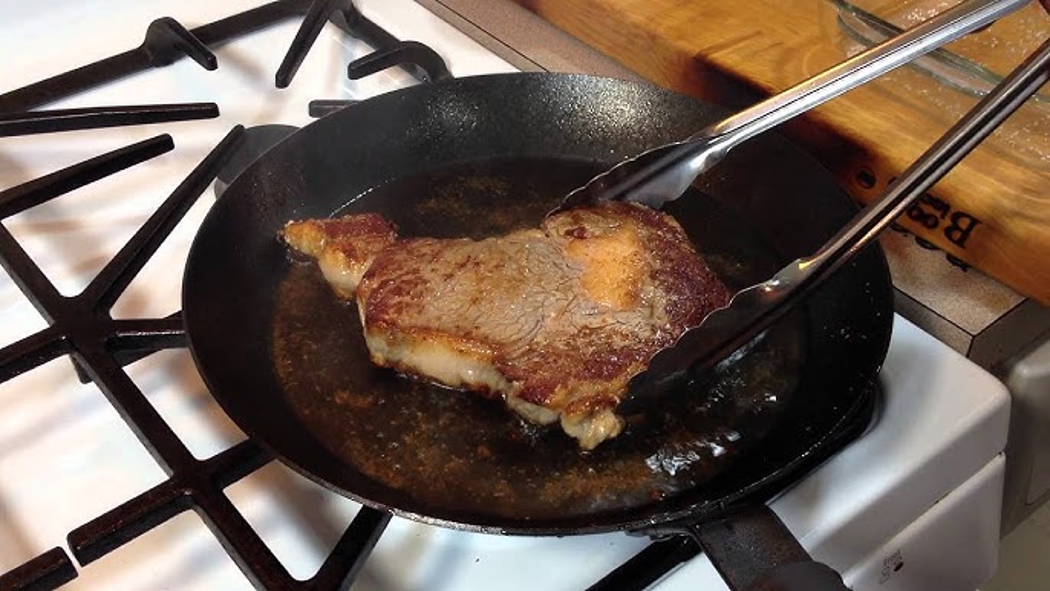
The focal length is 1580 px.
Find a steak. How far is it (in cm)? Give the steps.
Location: (522, 306)
Endpoints: (286, 242), (724, 303)
Size in pixels = √((724 - 286)² + (303 - 242)²) = 442 px
Real size ≈ 18.6 cm
Distance = focal length · real size / size in pixels = 1580 · 18.6 / 442 = 66.5 cm
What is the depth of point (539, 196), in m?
0.76
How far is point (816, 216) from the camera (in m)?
0.71
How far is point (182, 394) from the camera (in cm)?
67.0
